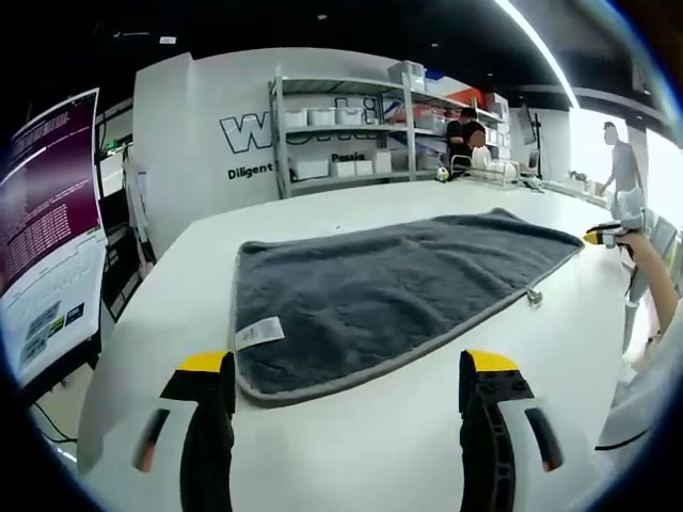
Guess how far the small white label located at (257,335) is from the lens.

It's 0.21 meters away.

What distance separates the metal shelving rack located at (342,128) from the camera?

That's 2.11 meters.

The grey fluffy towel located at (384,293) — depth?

About 0.26 meters.

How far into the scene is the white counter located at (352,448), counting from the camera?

Its depth is about 0.11 meters.

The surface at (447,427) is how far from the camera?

The surface at (447,427) sits about 0.11 meters away.

